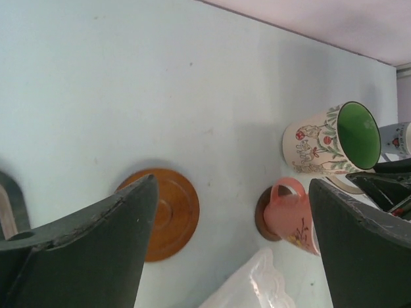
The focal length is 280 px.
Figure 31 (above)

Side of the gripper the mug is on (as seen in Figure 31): right
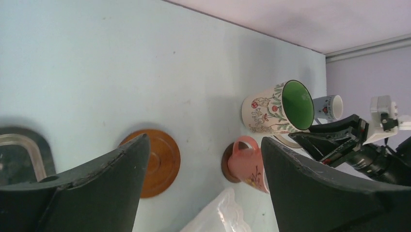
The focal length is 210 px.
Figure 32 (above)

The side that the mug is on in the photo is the right.
